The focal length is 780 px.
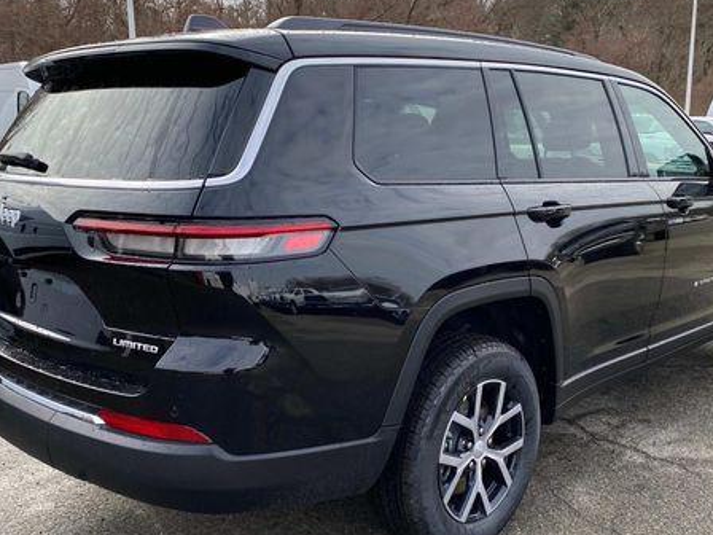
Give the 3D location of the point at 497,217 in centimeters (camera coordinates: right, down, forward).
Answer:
(50, -18, 274)

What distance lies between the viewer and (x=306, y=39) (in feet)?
7.91

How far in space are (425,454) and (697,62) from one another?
4658 centimetres

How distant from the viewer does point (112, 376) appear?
7.43ft

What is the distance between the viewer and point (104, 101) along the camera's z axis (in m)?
2.61

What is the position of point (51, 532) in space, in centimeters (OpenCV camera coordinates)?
(-116, 101, 295)

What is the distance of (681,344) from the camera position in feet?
13.2

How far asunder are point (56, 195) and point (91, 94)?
451mm

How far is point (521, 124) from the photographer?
3.03m

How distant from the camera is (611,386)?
11.7 feet

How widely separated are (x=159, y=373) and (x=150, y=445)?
0.21 m

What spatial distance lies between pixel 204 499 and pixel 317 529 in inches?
36.5

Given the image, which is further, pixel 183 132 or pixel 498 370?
pixel 498 370

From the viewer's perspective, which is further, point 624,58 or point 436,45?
point 624,58

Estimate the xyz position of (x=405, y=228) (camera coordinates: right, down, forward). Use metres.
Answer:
(0.15, -0.12, 2.41)

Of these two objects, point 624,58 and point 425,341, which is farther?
point 624,58

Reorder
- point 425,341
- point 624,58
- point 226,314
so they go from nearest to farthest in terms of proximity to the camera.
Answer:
point 226,314 < point 425,341 < point 624,58

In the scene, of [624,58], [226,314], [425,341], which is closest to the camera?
[226,314]

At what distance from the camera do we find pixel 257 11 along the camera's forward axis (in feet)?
94.7

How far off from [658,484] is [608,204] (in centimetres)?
125

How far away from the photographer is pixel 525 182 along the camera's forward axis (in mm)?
2950

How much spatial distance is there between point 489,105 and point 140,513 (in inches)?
82.4

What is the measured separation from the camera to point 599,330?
10.9ft
